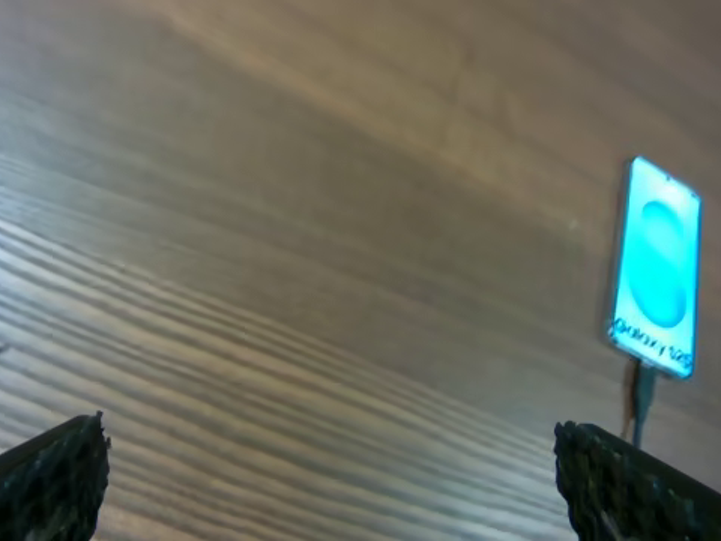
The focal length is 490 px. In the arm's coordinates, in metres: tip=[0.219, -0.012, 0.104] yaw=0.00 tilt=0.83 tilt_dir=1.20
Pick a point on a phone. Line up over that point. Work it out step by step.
Phone: pixel (652, 320)
Spot straight below the gripper: (232, 432)
Gap right in the picture: about 0.258 m
Gap up in the picture: about 0.067 m
Picture right, in the arm's axes = (cos(yaw), sin(yaw)) = (cos(0.00), sin(0.00)) = (1.000, 0.000)
Picture up, in the arm's axes = (-sin(yaw), cos(yaw)) = (0.000, 1.000)
Move = gap right * picture right + gap up * picture up = 0.258 * (1.000, 0.000) + 0.067 * (0.000, 1.000) = (0.258, 0.067) m
New position = tip + move = (0.219, -0.012) + (0.258, 0.067) = (0.477, 0.055) m
Length of the move = sqrt(0.258^2 + 0.067^2) = 0.267 m
Lined up before moving (within 0.02 m)? 0.267 >= 0.02, so no
